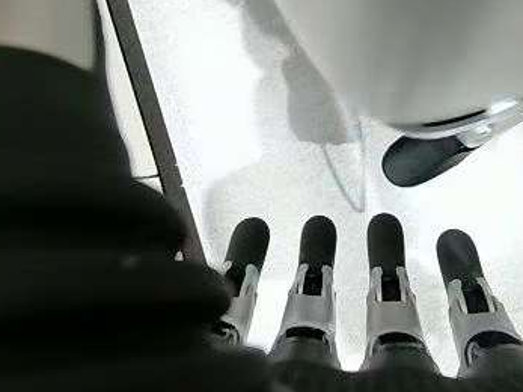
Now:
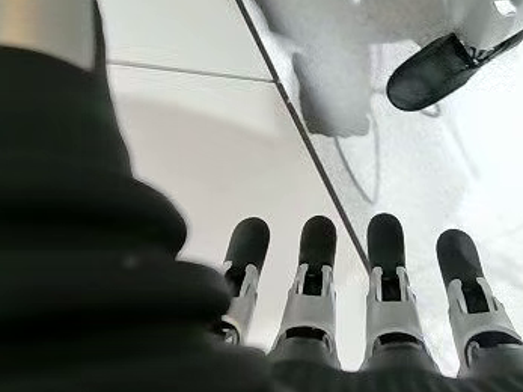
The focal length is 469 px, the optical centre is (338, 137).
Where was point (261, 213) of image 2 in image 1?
hidden
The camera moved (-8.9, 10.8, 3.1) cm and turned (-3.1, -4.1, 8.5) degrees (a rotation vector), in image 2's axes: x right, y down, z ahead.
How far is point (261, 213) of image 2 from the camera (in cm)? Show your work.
Same point in image 1: hidden, so can't triangulate
Estimated depth ≈ 37.9 cm
